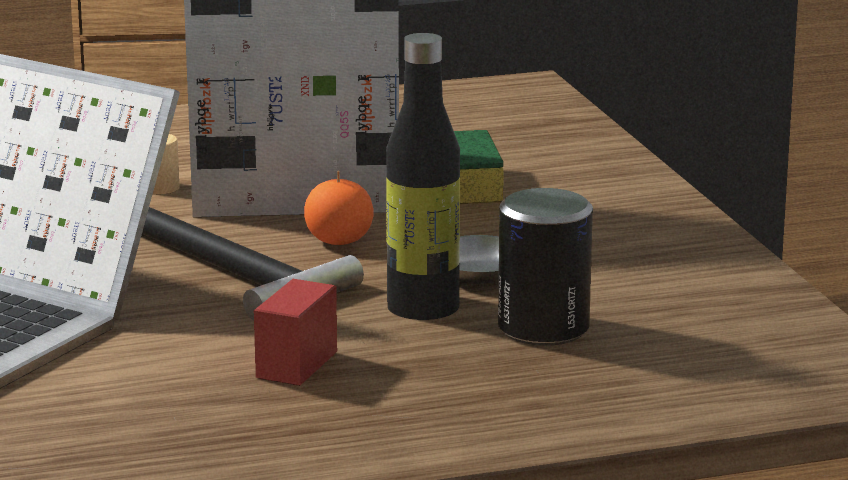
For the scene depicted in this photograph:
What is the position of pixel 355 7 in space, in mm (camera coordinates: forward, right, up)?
(2050, -61, 206)

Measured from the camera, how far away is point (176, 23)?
3.501 m

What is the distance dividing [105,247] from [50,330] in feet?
0.286

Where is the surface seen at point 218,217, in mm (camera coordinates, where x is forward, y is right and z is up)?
(2112, -188, 21)

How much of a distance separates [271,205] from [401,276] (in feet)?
0.871

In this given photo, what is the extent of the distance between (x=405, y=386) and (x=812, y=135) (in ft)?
9.835

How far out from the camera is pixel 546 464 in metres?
1.651

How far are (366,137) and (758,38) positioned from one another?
1.307m

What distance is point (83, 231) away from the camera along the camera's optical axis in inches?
74.74

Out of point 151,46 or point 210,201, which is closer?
point 210,201

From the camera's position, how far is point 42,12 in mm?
5489

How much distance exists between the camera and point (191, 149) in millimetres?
2087

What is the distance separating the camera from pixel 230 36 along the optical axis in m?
2.051

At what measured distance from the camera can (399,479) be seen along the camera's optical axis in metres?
1.629

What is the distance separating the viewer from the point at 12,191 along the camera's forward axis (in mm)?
1941

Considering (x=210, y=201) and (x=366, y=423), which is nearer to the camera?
(x=366, y=423)

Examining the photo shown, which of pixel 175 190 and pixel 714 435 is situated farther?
pixel 175 190
